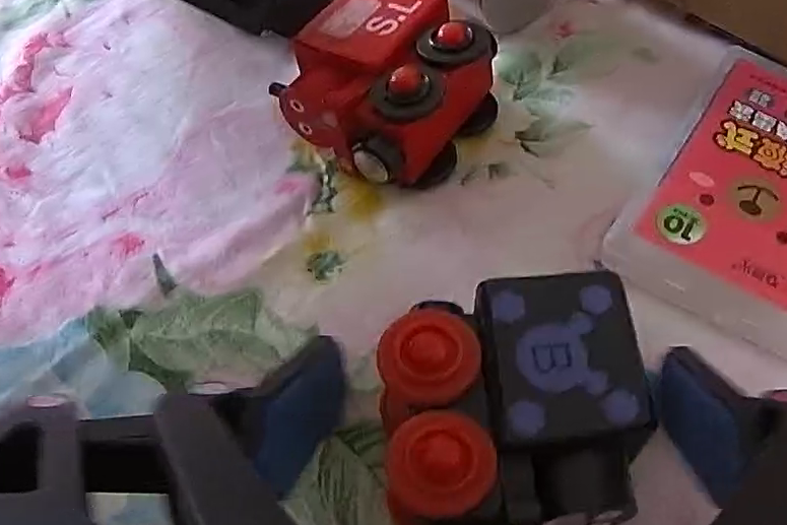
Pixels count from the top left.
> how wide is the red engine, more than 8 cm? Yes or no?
No.
